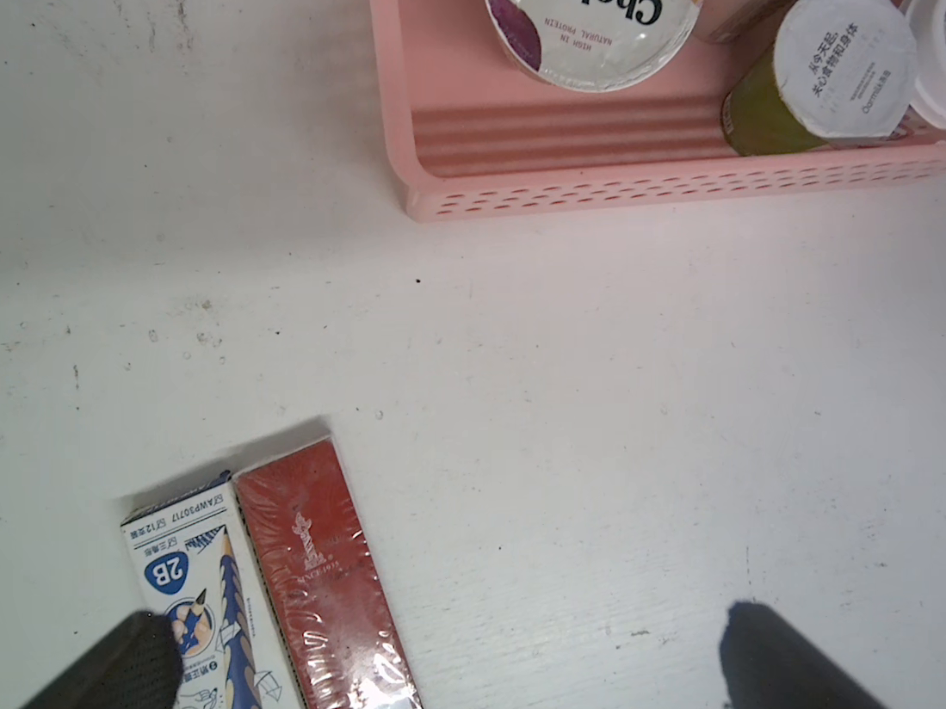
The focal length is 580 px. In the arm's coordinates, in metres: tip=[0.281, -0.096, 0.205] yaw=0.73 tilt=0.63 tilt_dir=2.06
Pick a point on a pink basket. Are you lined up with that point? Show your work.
Pink basket: pixel (501, 144)
Going straight down, the gripper lands at: (388, 473)
Gap right in the image ≈ 0.059 m
Gap up in the image ≈ 0.160 m
Image right, in the arm's axes = (cos(yaw), sin(yaw)) = (cos(0.73), sin(0.73)) = (0.745, 0.667)
Image up, in the arm's axes = (-sin(yaw), cos(yaw)) = (-0.667, 0.745)
Move = gap right × image right + gap up × image up = 0.059 × (0.745, 0.667) + 0.160 × (-0.667, 0.745) = (-0.063, 0.159) m
Goal = tip + move = (0.281, -0.096) + (-0.063, 0.159) = (0.218, 0.063) m
Distance to move = √((-0.063)² + 0.159²) = 0.171 m
Lined up (within 0.02 m)? 0.171 ≥ 0.02, so no
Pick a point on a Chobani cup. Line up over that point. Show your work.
Chobani cup: pixel (593, 3)
Going straight down, the gripper lands at: (388, 473)
Gap right in the image ≈ 0.078 m
Gap up in the image ≈ 0.186 m
Image right, in the arm's axes = (cos(yaw), sin(yaw)) = (cos(0.73), sin(0.73)) = (0.745, 0.667)
Image up, in the arm's axes = (-sin(yaw), cos(yaw)) = (-0.667, 0.745)
Move = gap right × image right + gap up × image up = 0.078 × (0.745, 0.667) + 0.186 × (-0.667, 0.745) = (-0.066, 0.191) m
Goal = tip + move = (0.281, -0.096) + (-0.066, 0.191) = (0.215, 0.095) m
Distance to move = √((-0.066)² + 0.191²) = 0.202 m
Lined up already (within 0.02 m)? 0.202 ≥ 0.02, so no
